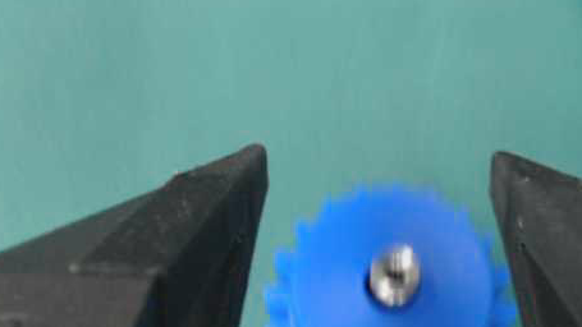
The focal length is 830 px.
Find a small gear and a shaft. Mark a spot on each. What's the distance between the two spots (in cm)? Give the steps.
Small gear: at (389, 311), depth ≈ 19.5 cm
Shaft: at (395, 273), depth ≈ 19.6 cm
Gap across the image ≈ 0.9 cm
Depth gap = 19.6 - 19.5 = 0.1 cm
Straight-line distance = sqrt(gap across the image^2 + depth gap^2) = sqrt(0.9^2 + 0.1^2) = 0.9 cm
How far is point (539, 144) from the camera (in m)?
0.265
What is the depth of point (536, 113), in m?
0.270
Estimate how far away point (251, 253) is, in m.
0.144
